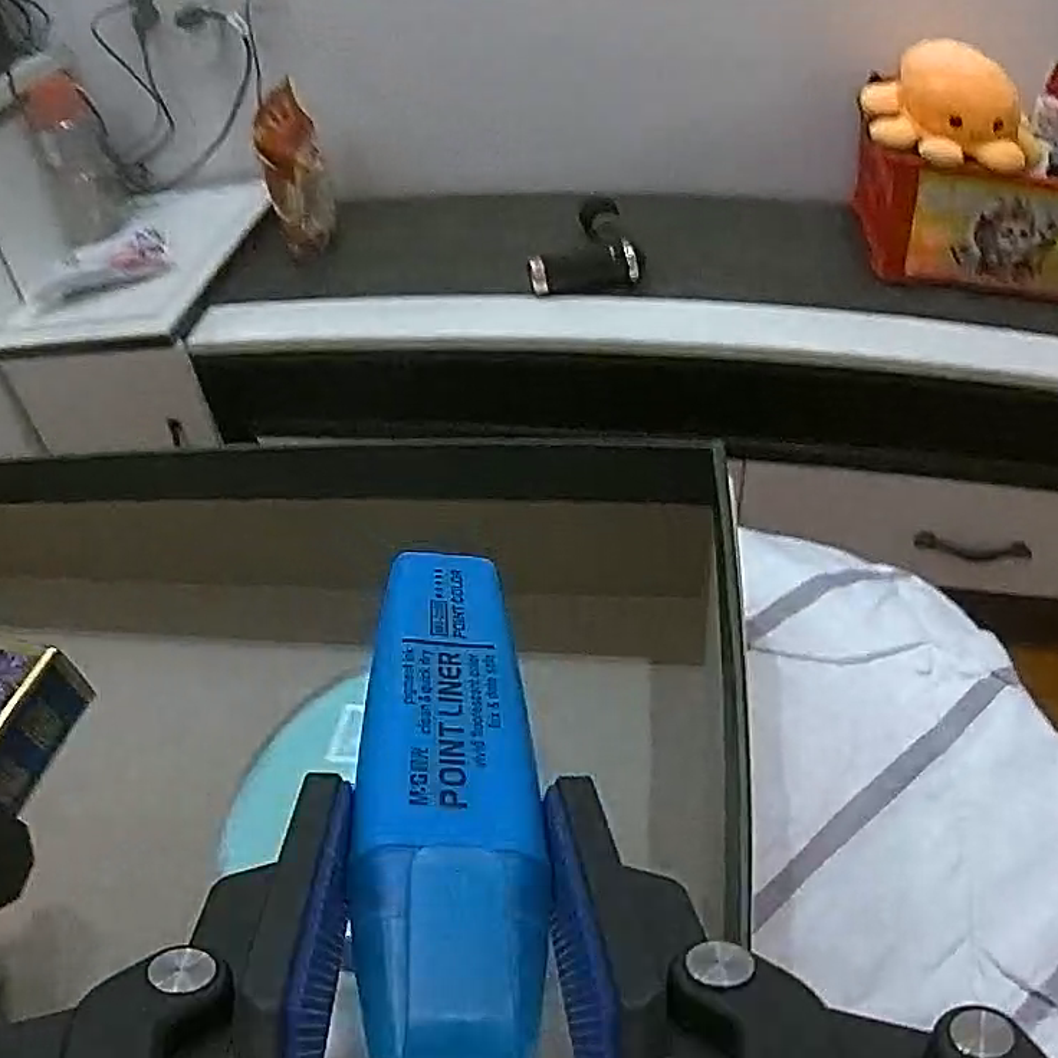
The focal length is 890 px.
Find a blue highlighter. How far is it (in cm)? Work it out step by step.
Position in the image: (444, 820)
Endpoints: (352, 830), (545, 830)
Size in pixels = 545 − 352 = 193 px
Physical size ≈ 2.4 cm
Depth = focal length × physical size / size in pixels = 890 × 2.4 / 193 = 11.1 cm
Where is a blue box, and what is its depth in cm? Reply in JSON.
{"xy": [13, 726], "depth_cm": 14.8}
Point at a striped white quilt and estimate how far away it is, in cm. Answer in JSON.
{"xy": [962, 834], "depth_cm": 18.4}
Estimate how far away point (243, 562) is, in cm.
26.1
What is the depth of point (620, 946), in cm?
8.1
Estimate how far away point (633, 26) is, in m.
0.928
